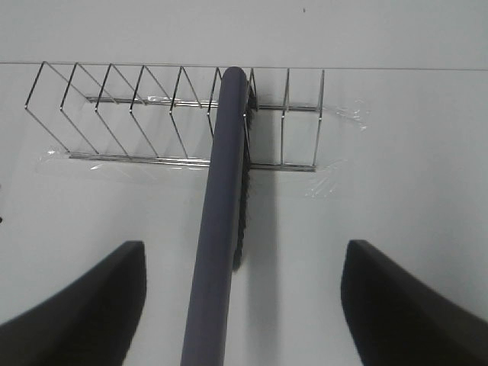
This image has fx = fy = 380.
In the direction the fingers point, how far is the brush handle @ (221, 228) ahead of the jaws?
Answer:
Close to 0.167 m.
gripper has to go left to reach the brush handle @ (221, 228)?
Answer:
yep
